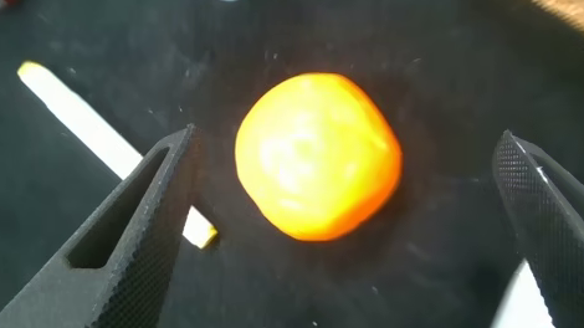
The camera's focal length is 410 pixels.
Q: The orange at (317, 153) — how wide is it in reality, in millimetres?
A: 66 mm
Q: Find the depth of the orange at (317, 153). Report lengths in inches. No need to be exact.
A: 6 in
